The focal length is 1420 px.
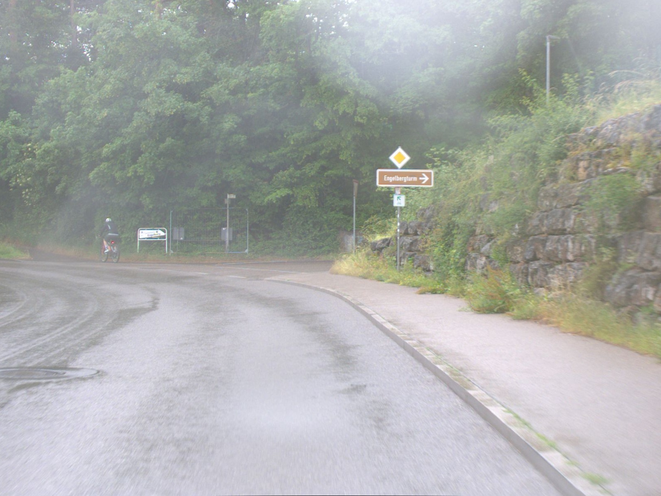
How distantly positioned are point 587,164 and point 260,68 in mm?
34835

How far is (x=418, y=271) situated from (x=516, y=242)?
10092 mm

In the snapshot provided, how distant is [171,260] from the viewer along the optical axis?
189 feet

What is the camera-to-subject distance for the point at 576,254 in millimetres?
21709

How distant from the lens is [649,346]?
15.9 metres

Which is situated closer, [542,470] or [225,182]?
[542,470]

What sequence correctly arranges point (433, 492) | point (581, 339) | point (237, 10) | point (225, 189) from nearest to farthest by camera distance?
point (433, 492), point (581, 339), point (225, 189), point (237, 10)

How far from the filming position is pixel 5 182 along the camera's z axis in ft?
230

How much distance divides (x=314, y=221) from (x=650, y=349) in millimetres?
40757

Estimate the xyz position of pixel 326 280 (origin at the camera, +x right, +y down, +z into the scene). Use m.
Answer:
(-0.10, 0.90, 38.71)

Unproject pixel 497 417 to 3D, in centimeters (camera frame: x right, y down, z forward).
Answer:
(130, 130, 1098)

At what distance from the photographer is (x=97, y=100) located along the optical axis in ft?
195

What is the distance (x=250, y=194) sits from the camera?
57151 millimetres

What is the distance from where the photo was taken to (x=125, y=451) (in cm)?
974

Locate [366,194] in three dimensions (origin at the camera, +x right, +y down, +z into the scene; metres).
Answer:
(1.41, -2.05, 55.02)

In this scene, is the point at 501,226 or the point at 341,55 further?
the point at 341,55

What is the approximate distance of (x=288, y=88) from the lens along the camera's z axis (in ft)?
185

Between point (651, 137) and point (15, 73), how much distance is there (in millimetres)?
53174

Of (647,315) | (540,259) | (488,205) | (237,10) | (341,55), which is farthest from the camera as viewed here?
(237,10)

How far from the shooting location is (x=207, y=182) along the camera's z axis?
5742cm

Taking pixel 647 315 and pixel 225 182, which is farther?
pixel 225 182

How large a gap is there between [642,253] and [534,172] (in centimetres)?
952

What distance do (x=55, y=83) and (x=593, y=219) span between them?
5543 cm
